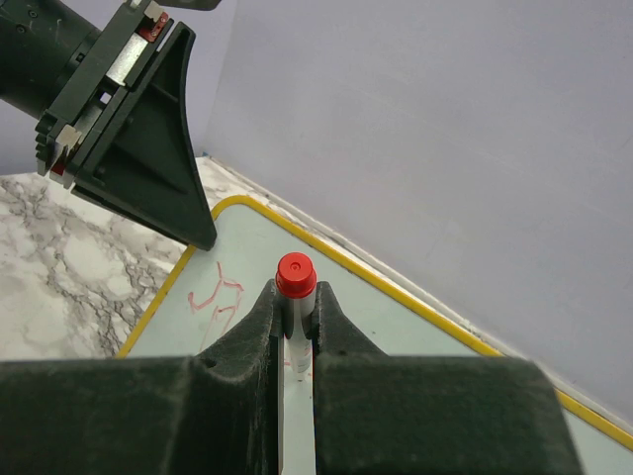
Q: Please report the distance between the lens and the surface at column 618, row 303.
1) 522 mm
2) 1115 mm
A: 1
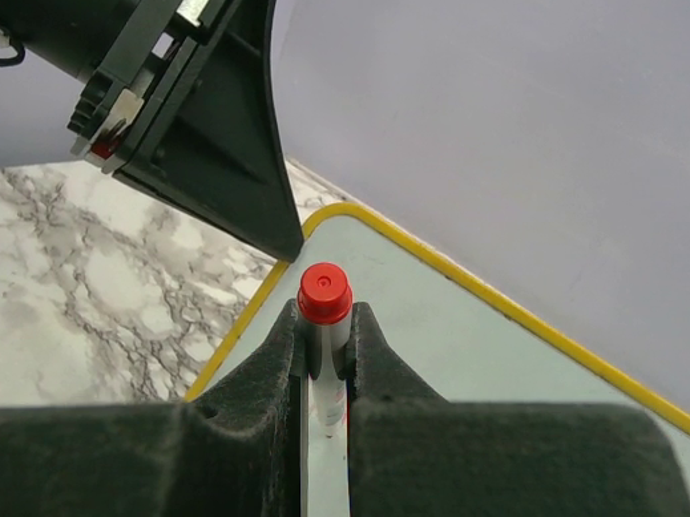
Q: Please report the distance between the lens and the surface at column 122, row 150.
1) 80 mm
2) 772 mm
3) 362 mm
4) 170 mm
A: 4
